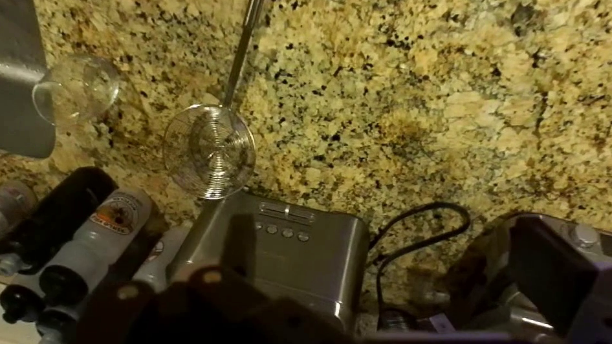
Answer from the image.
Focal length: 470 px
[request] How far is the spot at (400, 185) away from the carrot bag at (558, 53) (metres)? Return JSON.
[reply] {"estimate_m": null}
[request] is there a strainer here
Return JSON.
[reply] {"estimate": true}
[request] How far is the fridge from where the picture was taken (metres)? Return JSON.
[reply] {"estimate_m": null}
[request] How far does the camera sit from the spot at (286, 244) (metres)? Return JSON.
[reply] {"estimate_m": 0.663}
